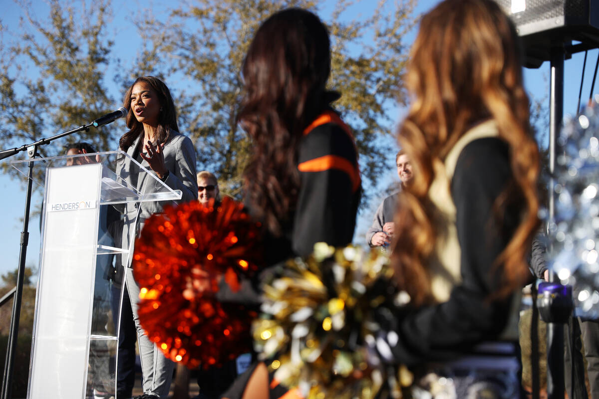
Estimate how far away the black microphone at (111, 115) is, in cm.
365.2
